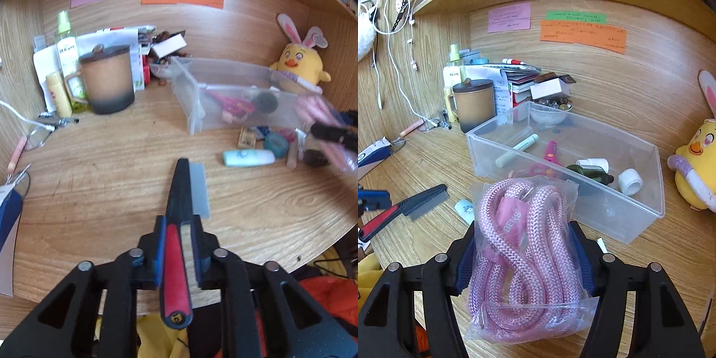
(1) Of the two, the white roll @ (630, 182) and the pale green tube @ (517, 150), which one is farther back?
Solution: Farther: the white roll
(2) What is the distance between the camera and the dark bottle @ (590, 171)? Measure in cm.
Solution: About 23.8 centimeters.
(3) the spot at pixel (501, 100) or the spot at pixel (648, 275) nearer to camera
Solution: The spot at pixel (648, 275), by the look of it.
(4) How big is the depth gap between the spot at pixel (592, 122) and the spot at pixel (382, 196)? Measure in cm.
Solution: It's 11.7 centimeters deeper.
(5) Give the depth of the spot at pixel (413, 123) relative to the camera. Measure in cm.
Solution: 37.8 centimeters from the camera.
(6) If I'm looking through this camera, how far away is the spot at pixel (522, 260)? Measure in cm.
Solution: 9.0 centimeters from the camera.
